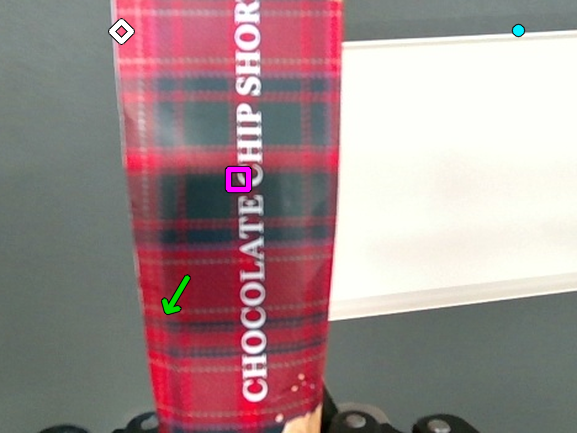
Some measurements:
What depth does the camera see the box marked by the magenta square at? 3.1 inches
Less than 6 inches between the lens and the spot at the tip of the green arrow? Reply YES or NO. YES
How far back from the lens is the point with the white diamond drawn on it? 3.0 inches
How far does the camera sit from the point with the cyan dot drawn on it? 18.2 inches
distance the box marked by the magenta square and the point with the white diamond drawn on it 1.2 inches
